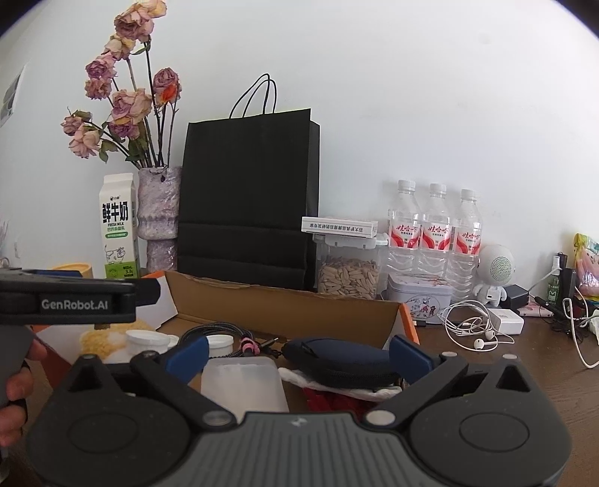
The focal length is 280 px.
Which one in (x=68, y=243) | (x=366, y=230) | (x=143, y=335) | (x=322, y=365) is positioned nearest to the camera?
(x=322, y=365)

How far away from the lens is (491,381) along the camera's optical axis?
0.063m

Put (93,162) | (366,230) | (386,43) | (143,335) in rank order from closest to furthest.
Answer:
(143,335)
(366,230)
(386,43)
(93,162)

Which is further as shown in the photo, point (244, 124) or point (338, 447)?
point (244, 124)

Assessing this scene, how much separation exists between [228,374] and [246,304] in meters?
0.145

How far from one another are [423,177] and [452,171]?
6.3cm

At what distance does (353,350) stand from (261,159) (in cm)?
35.3

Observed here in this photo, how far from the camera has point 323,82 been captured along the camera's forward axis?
0.474 meters

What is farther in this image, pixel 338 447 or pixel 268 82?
pixel 268 82

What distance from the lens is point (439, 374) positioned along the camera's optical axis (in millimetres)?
72

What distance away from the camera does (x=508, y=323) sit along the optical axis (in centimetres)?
34.6

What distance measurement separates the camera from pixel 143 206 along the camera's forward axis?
0.485m

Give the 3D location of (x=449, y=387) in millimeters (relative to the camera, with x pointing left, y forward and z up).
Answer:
(-44, 69, -35)

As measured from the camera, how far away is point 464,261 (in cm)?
45.1

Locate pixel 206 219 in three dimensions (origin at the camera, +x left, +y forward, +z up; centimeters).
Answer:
(17.0, 47.9, 9.2)

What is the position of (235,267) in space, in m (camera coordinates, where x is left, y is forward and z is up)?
(0.114, 0.482, 0.005)

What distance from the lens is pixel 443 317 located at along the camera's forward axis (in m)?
0.399

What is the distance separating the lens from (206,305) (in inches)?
14.18

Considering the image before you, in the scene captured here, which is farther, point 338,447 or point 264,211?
point 264,211

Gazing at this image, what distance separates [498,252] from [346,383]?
1.408 feet

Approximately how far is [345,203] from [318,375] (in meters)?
0.398

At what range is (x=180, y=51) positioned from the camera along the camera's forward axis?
51.0 centimetres

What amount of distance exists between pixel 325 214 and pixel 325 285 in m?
0.163
